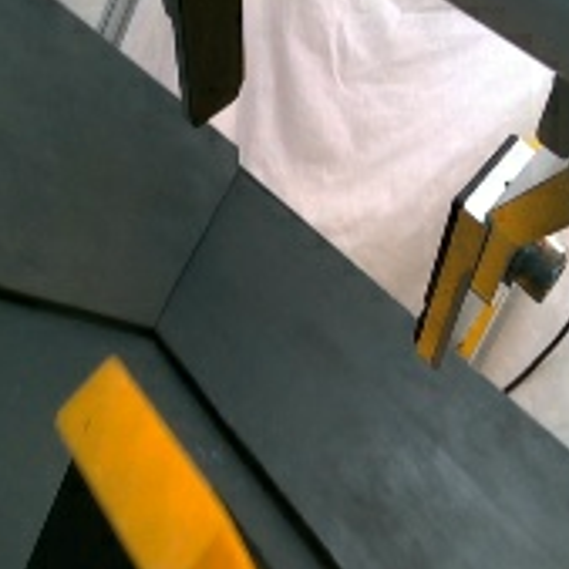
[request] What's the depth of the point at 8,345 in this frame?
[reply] 34.7 centimeters
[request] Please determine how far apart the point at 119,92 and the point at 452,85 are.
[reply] 38.3 centimeters
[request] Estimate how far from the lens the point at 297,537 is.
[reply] 39.4 centimeters
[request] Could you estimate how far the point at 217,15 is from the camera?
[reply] 14.2 centimeters
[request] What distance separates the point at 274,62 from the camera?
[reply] 77.9 centimeters
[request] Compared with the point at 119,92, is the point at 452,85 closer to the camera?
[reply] No
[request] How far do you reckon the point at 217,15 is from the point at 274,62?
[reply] 66.5 centimeters
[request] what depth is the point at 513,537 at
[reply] 38.8 centimeters
